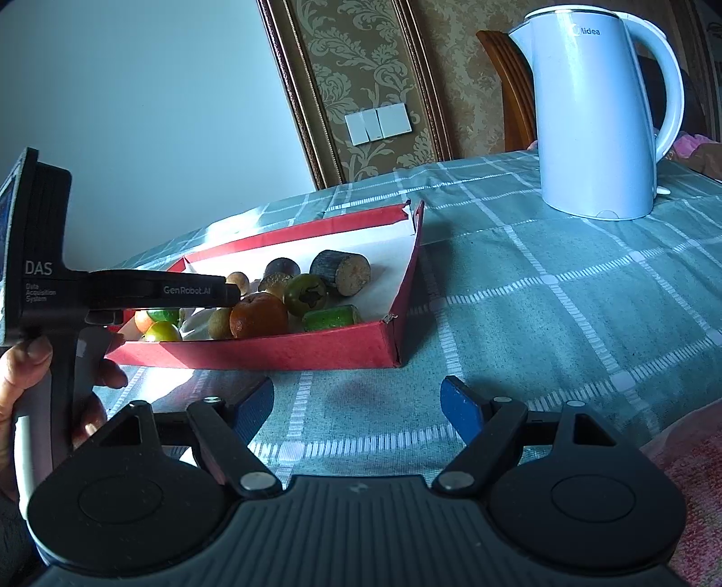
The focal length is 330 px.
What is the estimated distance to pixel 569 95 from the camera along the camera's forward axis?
243 millimetres

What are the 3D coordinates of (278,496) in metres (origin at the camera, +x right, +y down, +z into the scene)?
(-0.014, 0.036, 0.053)

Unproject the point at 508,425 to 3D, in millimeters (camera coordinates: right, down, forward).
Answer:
(39, 32, 76)

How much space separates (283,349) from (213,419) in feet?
0.399

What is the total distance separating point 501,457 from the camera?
63 mm

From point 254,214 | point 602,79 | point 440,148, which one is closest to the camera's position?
point 602,79

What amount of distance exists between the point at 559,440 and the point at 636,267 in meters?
0.225

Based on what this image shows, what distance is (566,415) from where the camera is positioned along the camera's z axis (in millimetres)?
76

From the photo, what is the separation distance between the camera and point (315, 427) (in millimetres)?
173

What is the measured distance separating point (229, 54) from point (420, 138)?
0.598m

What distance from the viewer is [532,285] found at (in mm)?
222

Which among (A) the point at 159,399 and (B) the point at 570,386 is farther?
(A) the point at 159,399

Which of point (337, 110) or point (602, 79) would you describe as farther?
point (337, 110)

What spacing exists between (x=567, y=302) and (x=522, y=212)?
17.1 cm

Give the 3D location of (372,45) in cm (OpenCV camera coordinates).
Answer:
(4.3, -69.3, 73.1)

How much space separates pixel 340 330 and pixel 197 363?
0.424 ft

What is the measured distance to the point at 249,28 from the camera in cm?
65.8

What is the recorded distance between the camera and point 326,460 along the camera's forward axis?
15.2cm

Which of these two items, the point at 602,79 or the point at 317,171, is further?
the point at 317,171

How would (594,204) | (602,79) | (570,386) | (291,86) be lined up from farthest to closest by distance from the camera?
1. (291,86)
2. (594,204)
3. (602,79)
4. (570,386)

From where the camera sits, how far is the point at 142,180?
820 millimetres

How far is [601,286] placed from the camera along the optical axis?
0.197 m

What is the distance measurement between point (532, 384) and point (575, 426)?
89 mm
